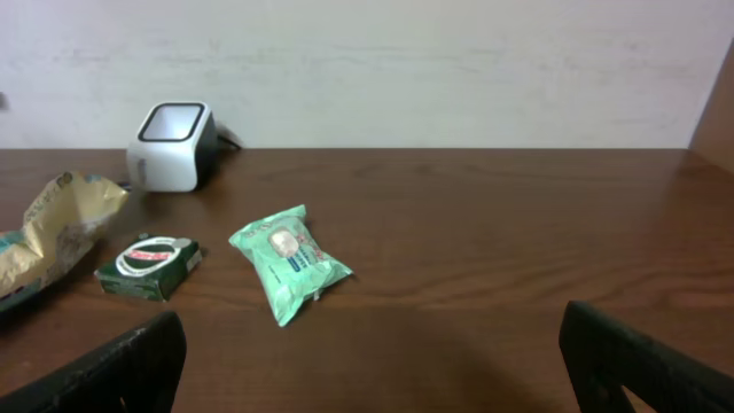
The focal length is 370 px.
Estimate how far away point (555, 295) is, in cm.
32.9
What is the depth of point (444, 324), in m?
0.30
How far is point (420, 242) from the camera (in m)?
0.39
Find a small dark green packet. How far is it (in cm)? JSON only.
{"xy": [151, 267], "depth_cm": 32.3}
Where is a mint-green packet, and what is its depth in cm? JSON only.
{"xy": [296, 269], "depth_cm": 31.4}
